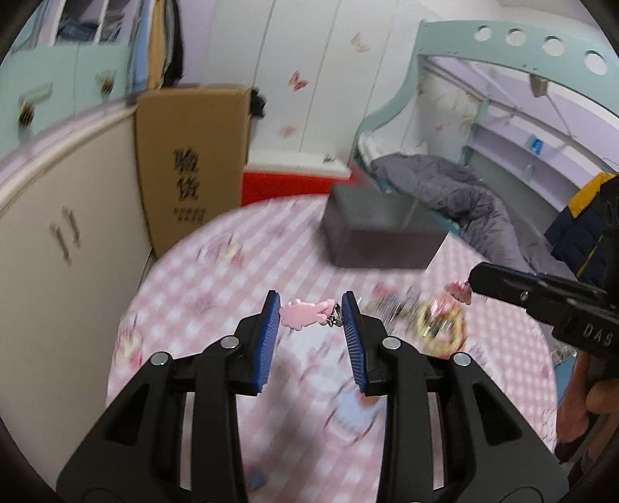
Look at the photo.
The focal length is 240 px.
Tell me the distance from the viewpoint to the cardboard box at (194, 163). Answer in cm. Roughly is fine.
Looks like 81 centimeters.

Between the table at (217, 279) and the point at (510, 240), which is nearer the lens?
The table at (217, 279), by the look of it.

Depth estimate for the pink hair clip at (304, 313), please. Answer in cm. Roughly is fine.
I'd say 13 centimeters.

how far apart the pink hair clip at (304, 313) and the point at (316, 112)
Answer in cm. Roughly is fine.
Roughly 160 centimeters in a straight line.

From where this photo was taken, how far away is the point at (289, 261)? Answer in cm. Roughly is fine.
It's roughly 27 centimeters from the lens.

